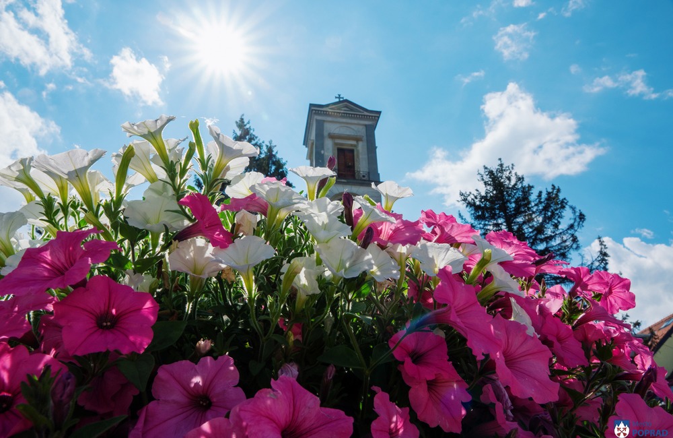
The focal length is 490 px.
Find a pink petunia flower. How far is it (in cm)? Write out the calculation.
Location: (106, 317)
Endpoints: (54, 319), (156, 317)
Span in pixels = sqrt((156 - 54)^2 + (319 - 317)^2) = 102 px
Actual span: about 7.2 cm
Distance = focal length * actual span / span in pixels = 490 * 7.2 / 102 = 34.6 cm
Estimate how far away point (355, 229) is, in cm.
49.9
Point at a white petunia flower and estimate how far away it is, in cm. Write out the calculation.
Location: (73, 169)
Endpoints: (39, 155), (90, 186)
Span in pixels = sqrt((90 - 39)^2 + (186 - 155)^2) = 60 px
Actual span: about 5.2 cm
Distance = focal length * actual span / span in pixels = 490 * 5.2 / 60 = 42.5 cm
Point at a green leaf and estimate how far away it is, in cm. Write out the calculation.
Location: (341, 357)
Endpoints: (320, 354), (361, 363)
Span in pixels = sqrt((361 - 320)^2 + (363 - 354)^2) = 42 px
Actual span: about 3.3 cm
Distance = focal length * actual span / span in pixels = 490 * 3.3 / 42 = 38.5 cm
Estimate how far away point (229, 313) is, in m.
0.428
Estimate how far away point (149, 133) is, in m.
0.461
